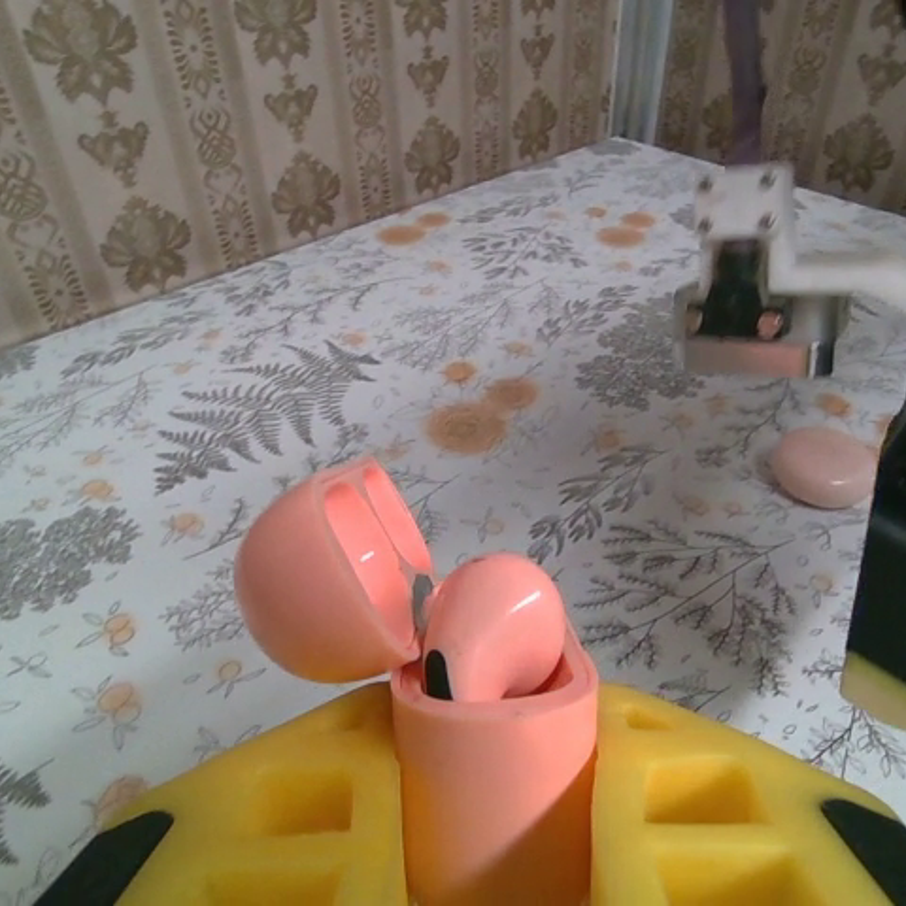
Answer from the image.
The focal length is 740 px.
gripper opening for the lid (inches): 0.8
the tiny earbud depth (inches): 2.9
